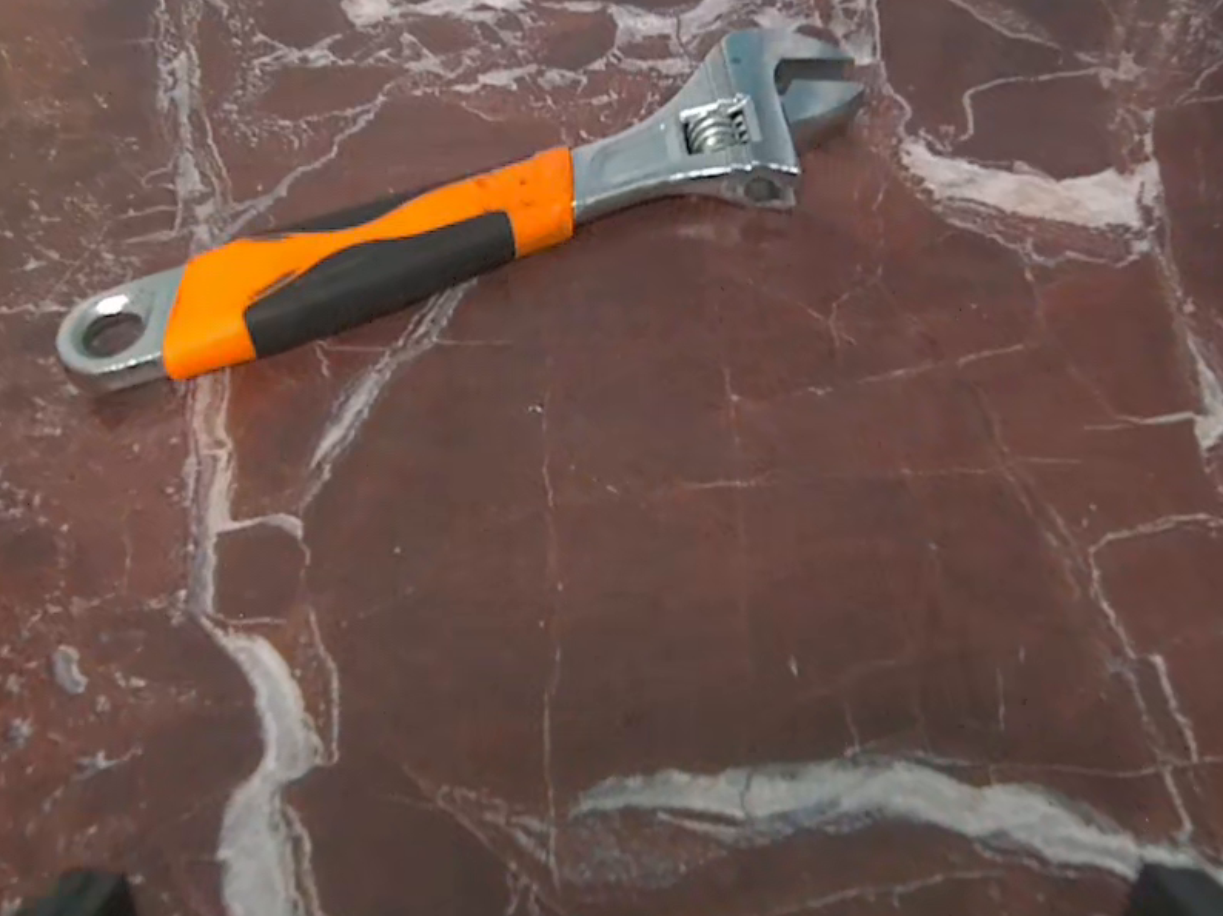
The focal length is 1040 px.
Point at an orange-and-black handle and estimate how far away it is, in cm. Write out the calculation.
Pixel: (285, 287)
Edges: (59, 352), (573, 206)
Size in pixels = √((573 − 59)² + (352 − 206)²) = 534 px
True size ≈ 11.5 cm
Depth = focal length × true size ÷ size in pixels = 1040 × 11.5 ÷ 534 = 22.4 cm
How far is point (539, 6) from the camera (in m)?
0.319
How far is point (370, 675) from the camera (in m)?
0.188
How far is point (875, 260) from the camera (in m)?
0.253
